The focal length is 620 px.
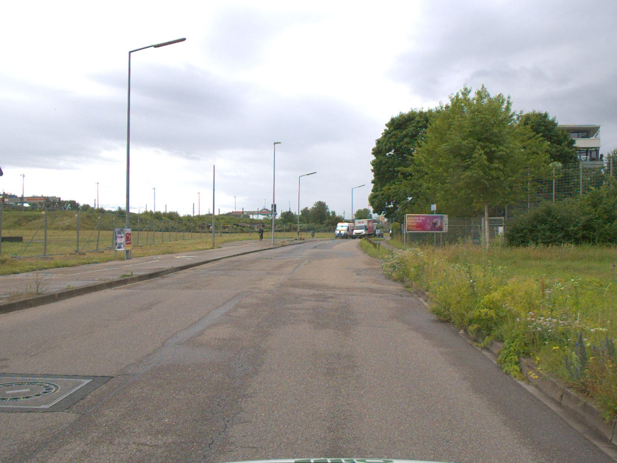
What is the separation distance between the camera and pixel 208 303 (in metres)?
12.0

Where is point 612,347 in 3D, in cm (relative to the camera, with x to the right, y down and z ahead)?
(246, 89, 502)

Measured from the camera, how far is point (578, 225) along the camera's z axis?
27859mm

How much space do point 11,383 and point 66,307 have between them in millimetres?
5630

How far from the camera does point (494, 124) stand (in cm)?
2870

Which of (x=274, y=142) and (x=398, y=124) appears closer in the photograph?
(x=274, y=142)

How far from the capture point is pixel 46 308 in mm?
11110

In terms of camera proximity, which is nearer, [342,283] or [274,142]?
[342,283]

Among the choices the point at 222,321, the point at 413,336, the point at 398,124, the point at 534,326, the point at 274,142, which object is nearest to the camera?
the point at 534,326

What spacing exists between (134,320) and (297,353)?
3573 millimetres

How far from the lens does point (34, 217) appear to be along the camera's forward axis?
23.8 metres

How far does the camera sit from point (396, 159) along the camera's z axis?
67.3 meters

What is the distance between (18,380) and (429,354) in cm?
456

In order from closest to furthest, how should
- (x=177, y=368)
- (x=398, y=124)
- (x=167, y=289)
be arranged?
1. (x=177, y=368)
2. (x=167, y=289)
3. (x=398, y=124)

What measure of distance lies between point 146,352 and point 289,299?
5.54m

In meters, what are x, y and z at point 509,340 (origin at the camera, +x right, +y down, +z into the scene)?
(2.34, 1.21, 7.26)

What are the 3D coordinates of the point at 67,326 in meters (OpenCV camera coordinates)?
(-3.52, 1.33, 9.12)

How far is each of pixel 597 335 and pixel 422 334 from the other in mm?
3644

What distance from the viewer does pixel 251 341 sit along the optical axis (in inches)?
318

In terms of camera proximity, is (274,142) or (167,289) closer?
(167,289)

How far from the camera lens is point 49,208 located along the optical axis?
25.3 m

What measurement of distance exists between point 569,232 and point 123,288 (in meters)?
20.9

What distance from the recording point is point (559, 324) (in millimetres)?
6662
